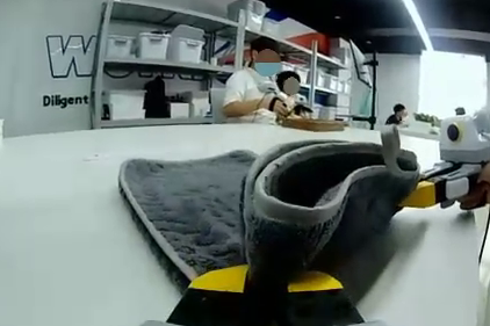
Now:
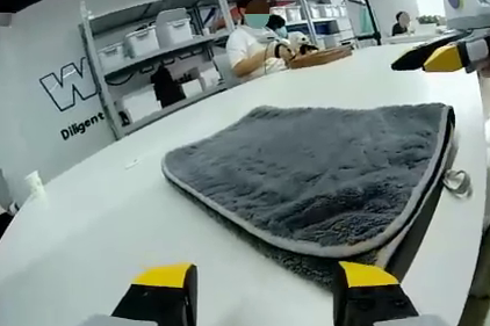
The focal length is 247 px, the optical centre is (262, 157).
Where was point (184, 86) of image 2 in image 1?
[172, 105]
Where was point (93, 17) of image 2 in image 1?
[118, 1]
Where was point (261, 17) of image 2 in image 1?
[270, 67]
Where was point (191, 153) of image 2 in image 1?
[154, 171]
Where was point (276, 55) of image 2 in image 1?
[270, 107]
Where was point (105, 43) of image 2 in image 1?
[118, 31]
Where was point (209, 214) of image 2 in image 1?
[153, 250]
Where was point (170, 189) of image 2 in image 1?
[119, 203]
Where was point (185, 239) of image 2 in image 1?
[116, 268]
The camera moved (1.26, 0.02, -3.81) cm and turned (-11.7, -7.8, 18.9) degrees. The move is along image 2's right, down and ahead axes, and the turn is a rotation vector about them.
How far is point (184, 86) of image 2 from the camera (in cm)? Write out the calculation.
In image 1: (172, 105)
Lens distortion: too large to triangulate
Depth ≈ 255.6 cm
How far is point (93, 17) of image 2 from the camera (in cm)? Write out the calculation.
In image 1: (118, 1)
Lens distortion: too large to triangulate
Depth ≈ 154.8 cm
